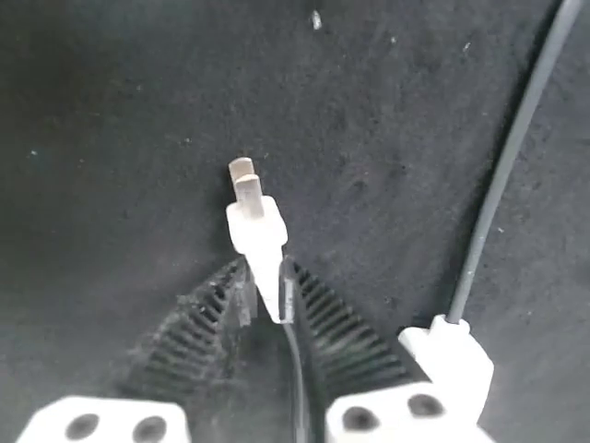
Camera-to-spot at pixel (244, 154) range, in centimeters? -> 12.2
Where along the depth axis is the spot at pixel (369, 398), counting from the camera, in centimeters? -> 7.6
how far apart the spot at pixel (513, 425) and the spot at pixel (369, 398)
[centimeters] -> 13.7
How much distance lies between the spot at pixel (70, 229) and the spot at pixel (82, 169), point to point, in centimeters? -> 2.0
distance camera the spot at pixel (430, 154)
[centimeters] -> 12.6
